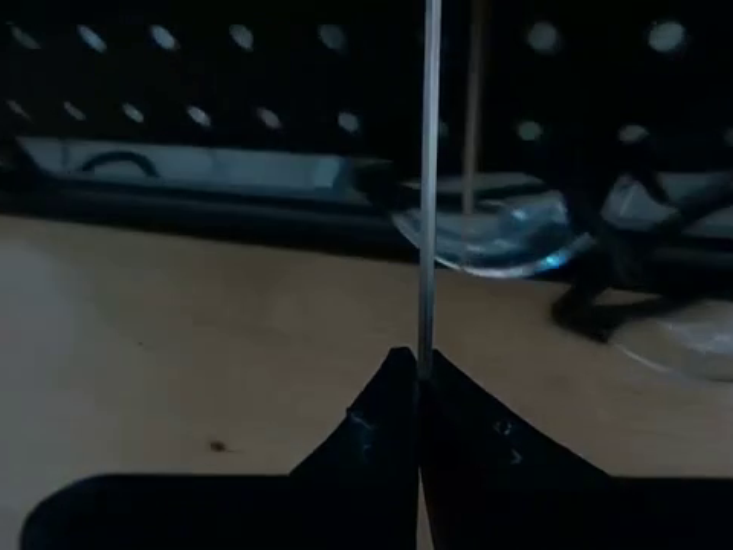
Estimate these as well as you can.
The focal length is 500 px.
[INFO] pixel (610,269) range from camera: 16 cm
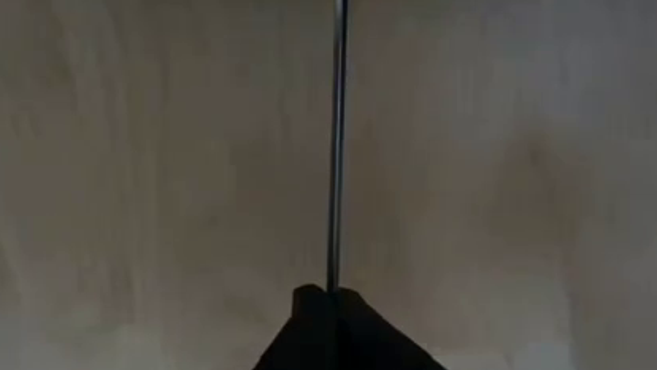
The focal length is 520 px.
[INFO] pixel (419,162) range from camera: 15 cm
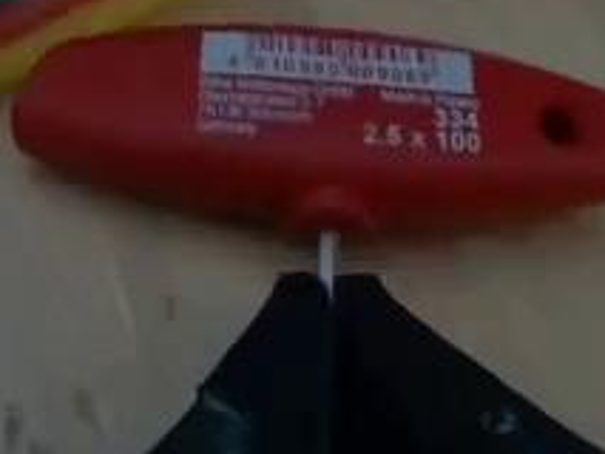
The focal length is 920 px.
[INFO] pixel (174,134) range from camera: 11 cm
